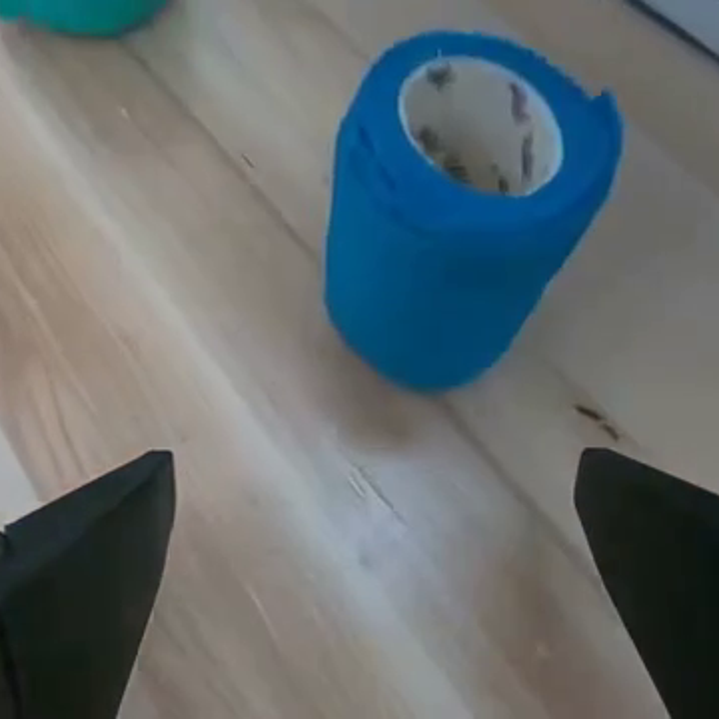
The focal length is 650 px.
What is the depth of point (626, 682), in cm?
11.7
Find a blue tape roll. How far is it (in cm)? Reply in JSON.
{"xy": [448, 250], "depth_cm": 10.0}
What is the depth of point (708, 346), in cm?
14.9
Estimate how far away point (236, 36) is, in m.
0.19
